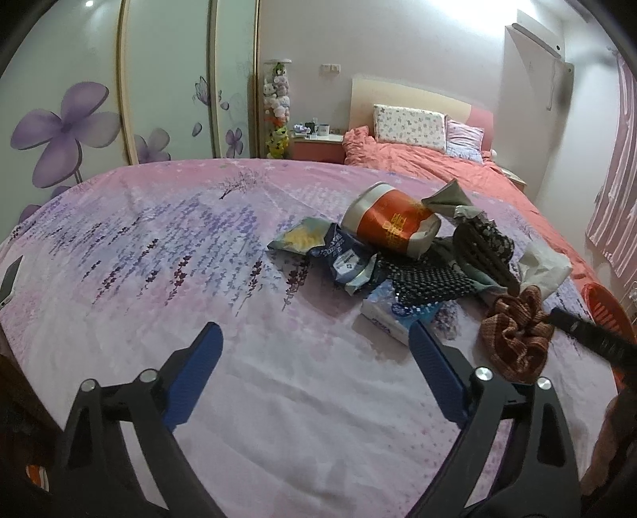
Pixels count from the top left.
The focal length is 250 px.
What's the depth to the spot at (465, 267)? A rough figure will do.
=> 23cm
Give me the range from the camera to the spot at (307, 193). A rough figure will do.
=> 37cm
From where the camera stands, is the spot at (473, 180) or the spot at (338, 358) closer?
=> the spot at (338, 358)
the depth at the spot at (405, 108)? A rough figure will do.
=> 170cm
